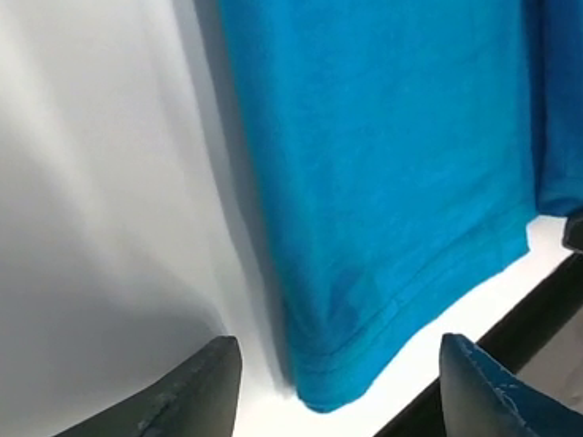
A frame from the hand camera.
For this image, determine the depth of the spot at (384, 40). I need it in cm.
14.9 cm
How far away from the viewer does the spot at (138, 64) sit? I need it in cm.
12.2 cm
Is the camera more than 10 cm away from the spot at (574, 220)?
yes
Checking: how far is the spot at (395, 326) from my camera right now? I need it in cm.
16.9 cm
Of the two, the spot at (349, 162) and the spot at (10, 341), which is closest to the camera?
the spot at (10, 341)
